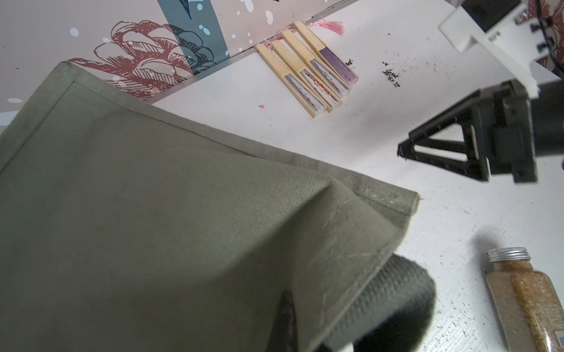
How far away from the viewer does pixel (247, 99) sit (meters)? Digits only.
0.447
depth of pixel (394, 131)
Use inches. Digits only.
16.0
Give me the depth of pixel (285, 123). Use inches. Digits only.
16.6
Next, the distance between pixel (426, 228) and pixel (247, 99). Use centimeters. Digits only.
37.3
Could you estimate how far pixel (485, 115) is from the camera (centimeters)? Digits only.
17.3
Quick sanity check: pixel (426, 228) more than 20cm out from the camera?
yes
